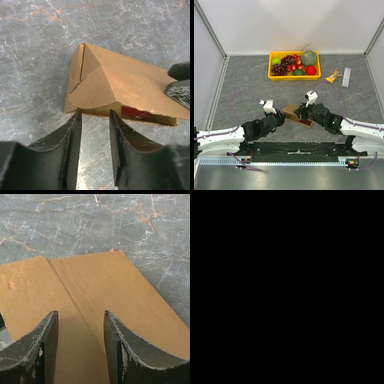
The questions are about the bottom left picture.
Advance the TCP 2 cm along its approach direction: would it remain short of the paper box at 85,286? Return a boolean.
True

